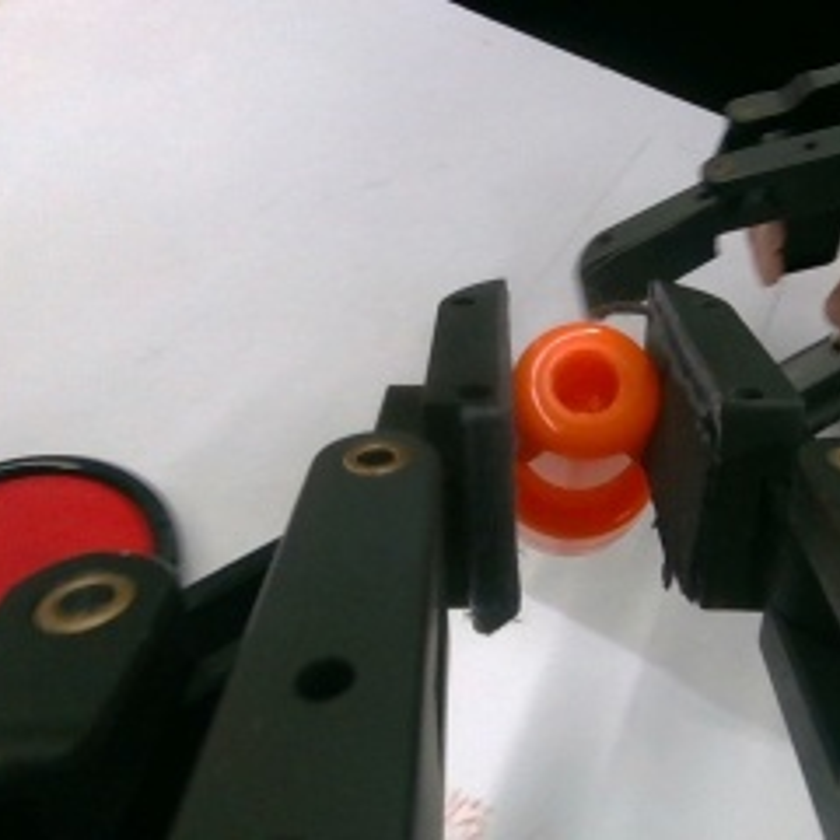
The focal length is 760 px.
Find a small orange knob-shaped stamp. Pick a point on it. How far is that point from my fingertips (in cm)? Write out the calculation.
Where the fingertips would meet: pixel (558, 387), depth: about 10.8 cm
Small orange knob-shaped stamp: pixel (582, 372), depth: about 10.5 cm
Ahead = object depth - fingertip depth = 10.5 - 10.8 = -0.3 cm
Right of the fingertips: about 0.3 cm
Down from the fingertips: about -0.2 cm
Total distance = sqrt(ahead^2 + right^2 + down^2) = sqrt((-0.3)^2 + 0.3^2 + (-0.2)^2) = 0.5 cm
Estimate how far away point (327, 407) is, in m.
0.245
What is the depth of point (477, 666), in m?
0.201
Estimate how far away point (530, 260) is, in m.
0.317
